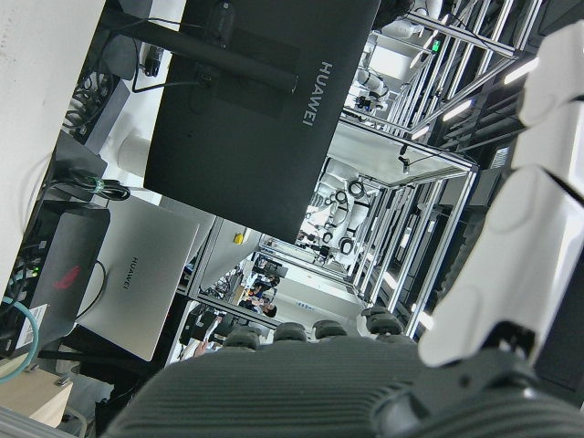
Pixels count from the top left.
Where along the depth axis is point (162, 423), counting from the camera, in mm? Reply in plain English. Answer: In camera coordinates, point (162, 423) has a depth of 84 mm.
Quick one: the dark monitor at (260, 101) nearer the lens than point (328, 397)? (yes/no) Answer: no
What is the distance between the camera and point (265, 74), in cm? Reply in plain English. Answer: Seen from the camera, point (265, 74) lies at a depth of 64.9 cm.
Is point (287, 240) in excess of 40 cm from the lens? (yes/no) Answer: yes
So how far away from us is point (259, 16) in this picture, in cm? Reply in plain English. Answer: The camera sees point (259, 16) at a depth of 70.9 cm.
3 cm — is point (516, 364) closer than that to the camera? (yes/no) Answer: no
